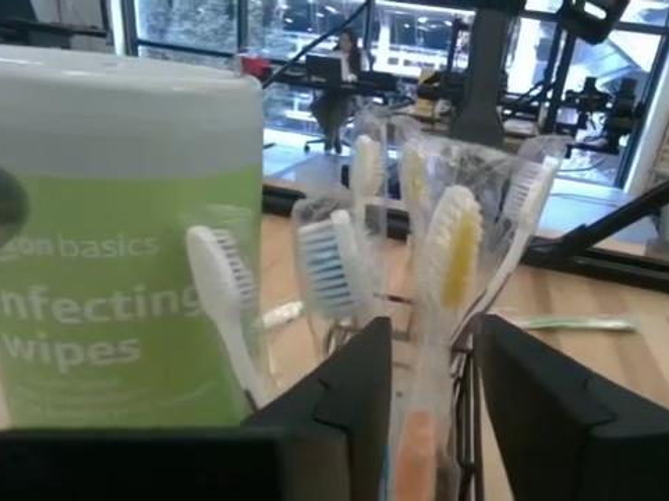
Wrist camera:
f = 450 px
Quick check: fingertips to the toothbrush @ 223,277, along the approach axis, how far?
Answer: Looks like 38 millimeters.
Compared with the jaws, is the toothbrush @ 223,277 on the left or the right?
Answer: Hmm, left.
